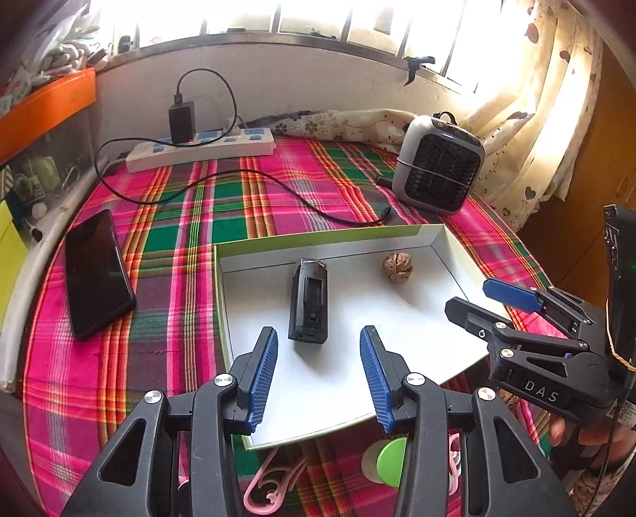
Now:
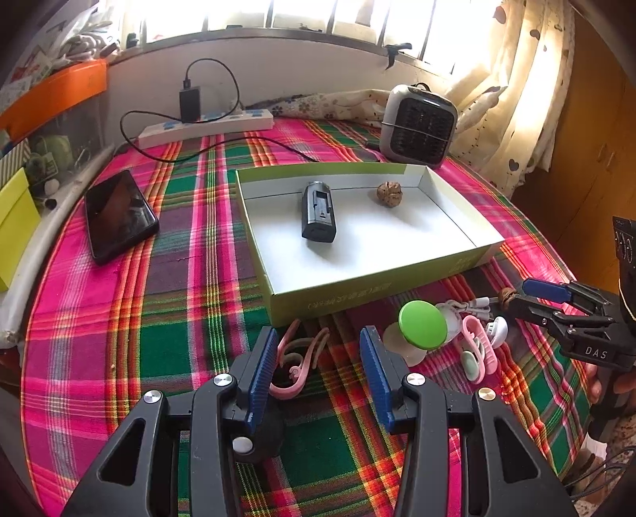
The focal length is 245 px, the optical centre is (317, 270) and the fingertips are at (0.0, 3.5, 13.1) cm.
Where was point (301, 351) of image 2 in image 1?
[278, 478]
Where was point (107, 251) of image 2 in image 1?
[85, 329]
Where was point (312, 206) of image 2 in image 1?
[301, 302]
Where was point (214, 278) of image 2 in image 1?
[193, 382]
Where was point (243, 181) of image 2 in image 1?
[223, 256]
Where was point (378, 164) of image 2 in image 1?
[387, 226]
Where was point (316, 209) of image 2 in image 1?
[306, 308]
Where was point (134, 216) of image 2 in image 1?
[110, 282]
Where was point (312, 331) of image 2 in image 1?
[292, 456]
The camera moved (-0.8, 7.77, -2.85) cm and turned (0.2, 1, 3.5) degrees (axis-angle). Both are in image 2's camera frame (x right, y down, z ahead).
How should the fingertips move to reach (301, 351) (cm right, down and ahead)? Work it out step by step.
Same point in image 1: (278, 478)
Lens distortion: too large to triangulate
Depth ≈ 13.5 cm
Right of the camera = (x − centre x) × depth / focal length = (301 − 317) × 13.5 / 245 = -0.9 cm
Down from the camera = (y − centre y) × depth / focal length = (351 − 270) × 13.5 / 245 = 4.5 cm
From the fingertips = (right, down, depth) − fingertips = (-0.9, 4.5, 13.5) − (0.0, 3.5, 13.1) = (-0.9, 1.0, 0.4) cm
Is that point where the fingertips would close? maybe
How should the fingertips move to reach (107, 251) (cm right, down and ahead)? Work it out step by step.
Same point in image 1: (85, 329)
Lens distortion: too large to triangulate
Depth ≈ 15.5 cm
Right of the camera ≈ -18.4 cm
Down from the camera ≈ -1.7 cm
From the fingertips = (right, down, depth) − fingertips = (-18.4, -1.7, 15.5) − (0.0, 3.5, 13.1) = (-18.4, -5.2, 2.4) cm
Is that point where the fingertips would close? no
